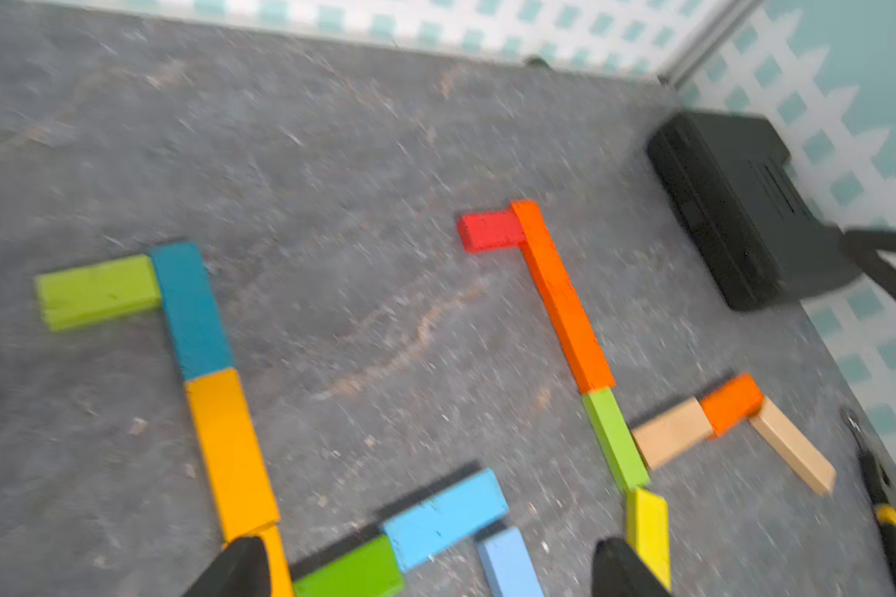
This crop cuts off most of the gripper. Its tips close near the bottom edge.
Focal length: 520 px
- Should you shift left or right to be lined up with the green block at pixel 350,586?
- Left
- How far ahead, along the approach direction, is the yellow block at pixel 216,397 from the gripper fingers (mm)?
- Roughly 186 millimeters
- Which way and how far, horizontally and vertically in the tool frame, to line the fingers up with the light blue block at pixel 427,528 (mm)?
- 1 millimeter to the right and 192 millimeters down
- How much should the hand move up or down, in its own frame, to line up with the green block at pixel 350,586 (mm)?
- 193 millimeters down
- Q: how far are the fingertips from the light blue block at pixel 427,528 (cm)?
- Roughly 25.1 centimeters
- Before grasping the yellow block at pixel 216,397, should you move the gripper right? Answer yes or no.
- No
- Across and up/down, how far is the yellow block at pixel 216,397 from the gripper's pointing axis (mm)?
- 127 millimeters left / 115 millimeters down
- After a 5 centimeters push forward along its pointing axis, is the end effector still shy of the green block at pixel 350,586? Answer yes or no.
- Yes
